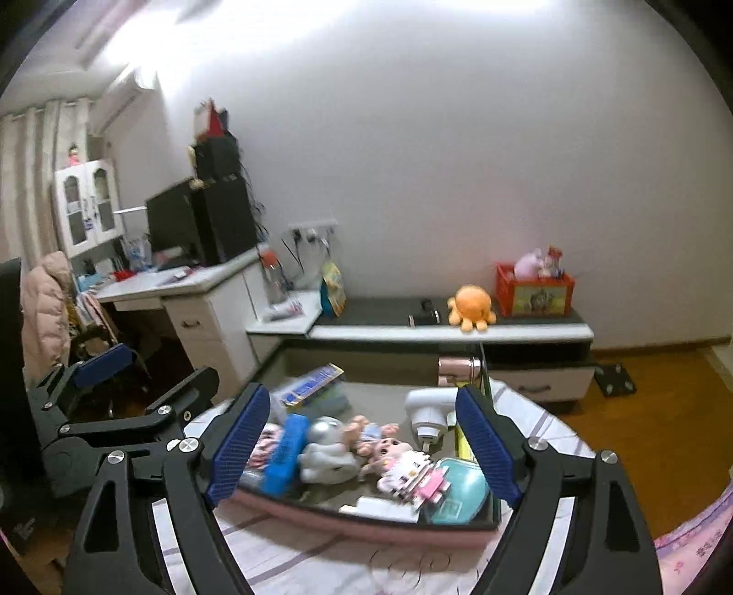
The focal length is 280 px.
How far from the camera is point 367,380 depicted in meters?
0.380

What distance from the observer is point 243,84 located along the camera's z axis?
0.994 metres

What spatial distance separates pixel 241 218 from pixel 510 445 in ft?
4.423

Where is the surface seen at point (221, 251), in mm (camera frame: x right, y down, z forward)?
(-596, -268, 1089)

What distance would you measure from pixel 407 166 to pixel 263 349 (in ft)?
3.329

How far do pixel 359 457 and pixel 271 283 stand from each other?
3.956 ft

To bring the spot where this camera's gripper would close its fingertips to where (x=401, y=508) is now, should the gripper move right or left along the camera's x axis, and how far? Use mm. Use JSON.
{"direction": "right", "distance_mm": 29}

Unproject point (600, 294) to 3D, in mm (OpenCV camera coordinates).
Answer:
(1245, -102, 1077)

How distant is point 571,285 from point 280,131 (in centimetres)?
146.0

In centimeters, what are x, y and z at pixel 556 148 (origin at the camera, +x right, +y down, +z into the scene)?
(85.9, -72.4, 85.6)

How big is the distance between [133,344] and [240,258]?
108.1 centimetres

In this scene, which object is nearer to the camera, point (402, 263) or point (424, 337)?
point (424, 337)

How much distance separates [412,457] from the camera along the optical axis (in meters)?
0.204

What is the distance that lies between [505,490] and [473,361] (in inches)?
10.51

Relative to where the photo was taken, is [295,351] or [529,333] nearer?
[295,351]

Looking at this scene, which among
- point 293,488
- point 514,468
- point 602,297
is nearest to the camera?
point 514,468

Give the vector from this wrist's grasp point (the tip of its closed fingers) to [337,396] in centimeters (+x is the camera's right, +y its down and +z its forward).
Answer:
(-2.8, 6.0, 19.4)

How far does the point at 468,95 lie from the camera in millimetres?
858

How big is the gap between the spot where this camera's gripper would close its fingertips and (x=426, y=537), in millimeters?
148

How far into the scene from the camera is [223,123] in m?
0.972

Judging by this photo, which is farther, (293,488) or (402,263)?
(402,263)

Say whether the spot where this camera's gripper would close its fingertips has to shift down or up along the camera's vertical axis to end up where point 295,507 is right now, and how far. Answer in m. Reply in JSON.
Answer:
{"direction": "down", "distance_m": 0.117}

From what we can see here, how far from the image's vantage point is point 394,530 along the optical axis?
166 millimetres

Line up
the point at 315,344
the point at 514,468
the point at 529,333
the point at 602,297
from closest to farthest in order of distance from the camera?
the point at 514,468, the point at 315,344, the point at 529,333, the point at 602,297

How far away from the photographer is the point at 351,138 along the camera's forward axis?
3.484 ft

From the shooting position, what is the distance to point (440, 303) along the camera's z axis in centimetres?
123.2

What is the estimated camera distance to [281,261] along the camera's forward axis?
1401 mm
